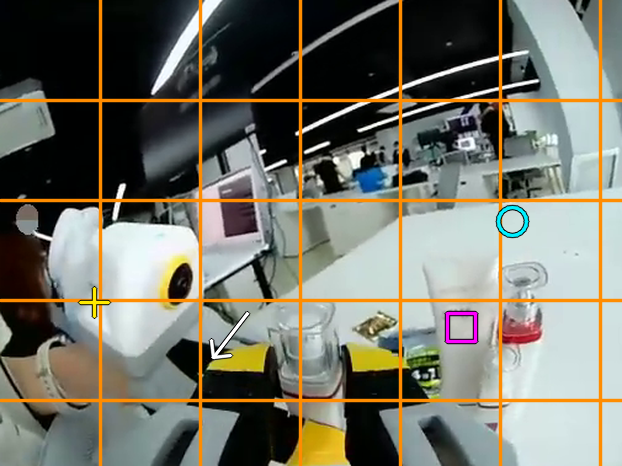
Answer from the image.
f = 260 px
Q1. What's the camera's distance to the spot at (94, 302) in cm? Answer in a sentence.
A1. The photo places the spot at (94, 302) at a depth of 8.7 centimetres.

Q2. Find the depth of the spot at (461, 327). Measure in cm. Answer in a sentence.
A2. Looking through the camera, the spot at (461, 327) is about 16.7 centimetres away.

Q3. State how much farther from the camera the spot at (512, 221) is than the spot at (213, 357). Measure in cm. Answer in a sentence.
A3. The distance from the camera to the spot at (512, 221) exceeds that to the spot at (213, 357) by 51.7 centimetres.

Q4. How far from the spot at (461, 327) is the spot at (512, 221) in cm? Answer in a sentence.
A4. The spot at (461, 327) lies at a distance from the spot at (512, 221) of about 73.6 centimetres.

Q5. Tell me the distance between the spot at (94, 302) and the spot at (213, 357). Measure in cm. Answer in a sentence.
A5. The distance of the spot at (94, 302) from the spot at (213, 357) is about 8.1 centimetres.

